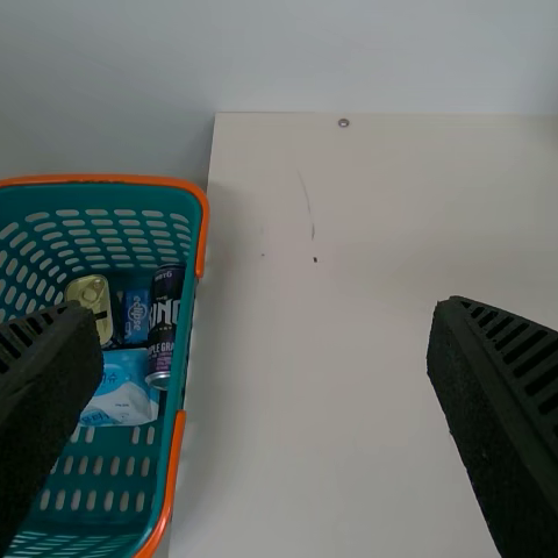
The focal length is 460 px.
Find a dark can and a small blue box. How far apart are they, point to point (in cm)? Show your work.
Dark can: pixel (165, 293), depth ≈ 57.2 cm
Small blue box: pixel (135, 297), depth ≈ 61.3 cm
Offset in the image plane ≈ 5.3 cm
Depth offset = 61.3 - 57.2 = 4.1 cm
Total distance = √(offset in the image plane² + depth offset²) = √(5.3² + 4.1²) = 6.7 cm
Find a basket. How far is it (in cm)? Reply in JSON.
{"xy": [6, 249], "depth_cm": 51.8}
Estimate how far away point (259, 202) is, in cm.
53.9
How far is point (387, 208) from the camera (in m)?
0.536
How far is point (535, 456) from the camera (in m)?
0.069
